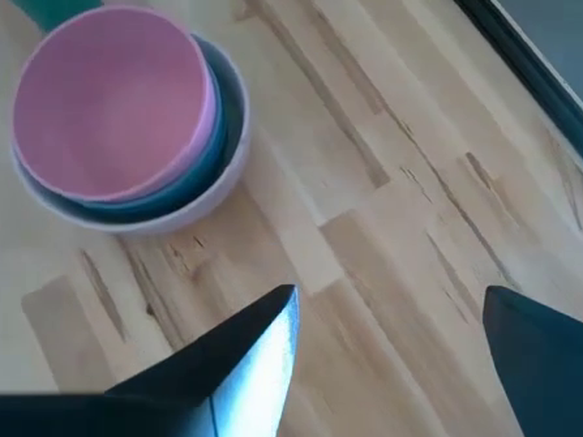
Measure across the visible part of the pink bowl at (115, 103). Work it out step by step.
Real span ≈ 15.6 cm
Edge pixels: (14, 103), (215, 103)
Span in the image = 215 - 14 = 201 px
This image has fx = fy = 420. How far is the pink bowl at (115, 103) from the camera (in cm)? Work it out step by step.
Distance from the camera = focal length · real span / span in the image = 420 · 15.6 / 201 = 32.6 cm
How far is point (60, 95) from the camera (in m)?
0.335
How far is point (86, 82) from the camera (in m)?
0.344
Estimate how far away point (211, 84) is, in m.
0.312
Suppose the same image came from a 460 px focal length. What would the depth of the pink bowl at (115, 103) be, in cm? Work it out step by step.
Distance from the camera = focal length · real span / span in the image = 460 · 15.6 / 201 = 35.7 cm
